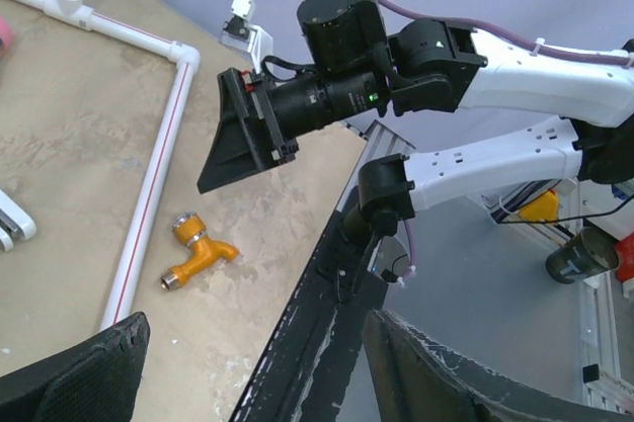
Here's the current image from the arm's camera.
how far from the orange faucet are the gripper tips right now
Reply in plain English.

Measured at the fingertips, my distance to the orange faucet is 16.0 in.

